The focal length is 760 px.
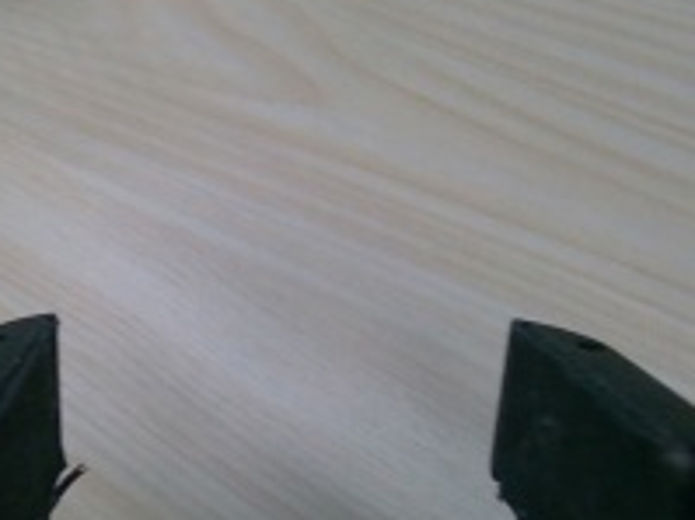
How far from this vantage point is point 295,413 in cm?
14.3

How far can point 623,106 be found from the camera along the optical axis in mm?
192

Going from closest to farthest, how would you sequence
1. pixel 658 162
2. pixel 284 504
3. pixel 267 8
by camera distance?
1. pixel 284 504
2. pixel 658 162
3. pixel 267 8

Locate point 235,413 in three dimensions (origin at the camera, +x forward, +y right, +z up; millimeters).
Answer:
(143, -21, -29)

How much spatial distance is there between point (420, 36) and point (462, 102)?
2.6cm

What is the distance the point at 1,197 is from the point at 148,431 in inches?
2.83

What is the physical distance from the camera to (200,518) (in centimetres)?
13.0

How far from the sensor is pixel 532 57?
201 mm

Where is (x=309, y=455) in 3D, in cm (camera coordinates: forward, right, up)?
(13.9, -0.7, -3.6)

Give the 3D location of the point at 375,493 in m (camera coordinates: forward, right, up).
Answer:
(0.135, 0.005, -0.042)

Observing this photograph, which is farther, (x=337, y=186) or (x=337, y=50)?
(x=337, y=50)

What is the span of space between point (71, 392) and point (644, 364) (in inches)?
4.32

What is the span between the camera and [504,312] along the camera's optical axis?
159 millimetres

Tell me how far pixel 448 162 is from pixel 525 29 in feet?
0.164

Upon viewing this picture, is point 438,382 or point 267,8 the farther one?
point 267,8

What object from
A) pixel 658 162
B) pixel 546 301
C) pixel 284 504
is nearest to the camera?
pixel 284 504

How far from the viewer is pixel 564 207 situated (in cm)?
17.4

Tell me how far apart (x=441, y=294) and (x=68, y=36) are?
0.412ft

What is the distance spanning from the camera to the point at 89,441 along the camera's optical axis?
0.137 metres

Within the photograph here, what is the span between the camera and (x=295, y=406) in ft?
0.472

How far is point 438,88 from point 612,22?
50 mm

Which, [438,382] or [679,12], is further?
[679,12]

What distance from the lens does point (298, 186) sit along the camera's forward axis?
175 millimetres
